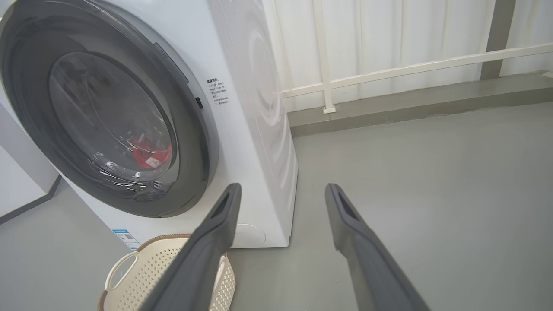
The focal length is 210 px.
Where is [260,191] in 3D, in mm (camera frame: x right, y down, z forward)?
(-37, 43, 510)

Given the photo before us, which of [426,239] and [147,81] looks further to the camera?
[426,239]

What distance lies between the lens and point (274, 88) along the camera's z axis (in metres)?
0.680

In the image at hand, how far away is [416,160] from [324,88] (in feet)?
2.192

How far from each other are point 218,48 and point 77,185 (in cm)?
54.9

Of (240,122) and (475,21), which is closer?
(240,122)

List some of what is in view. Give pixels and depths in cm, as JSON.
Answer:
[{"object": "low grey kerb", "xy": [410, 103], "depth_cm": 114.0}]

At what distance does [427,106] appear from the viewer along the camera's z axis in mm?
1084

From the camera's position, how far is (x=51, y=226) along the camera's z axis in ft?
3.588

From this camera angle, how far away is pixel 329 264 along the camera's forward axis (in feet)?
1.901

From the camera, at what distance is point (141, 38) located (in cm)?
31.4

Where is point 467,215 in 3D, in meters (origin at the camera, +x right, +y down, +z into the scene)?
(0.553, 0.121, 0.593)

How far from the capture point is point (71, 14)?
1.022 ft

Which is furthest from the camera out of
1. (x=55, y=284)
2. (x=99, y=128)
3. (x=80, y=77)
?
(x=55, y=284)

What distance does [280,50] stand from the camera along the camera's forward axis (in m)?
1.239

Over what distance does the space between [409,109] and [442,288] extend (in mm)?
942

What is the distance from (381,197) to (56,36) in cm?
91.1

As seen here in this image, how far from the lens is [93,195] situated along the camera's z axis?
57.0 centimetres
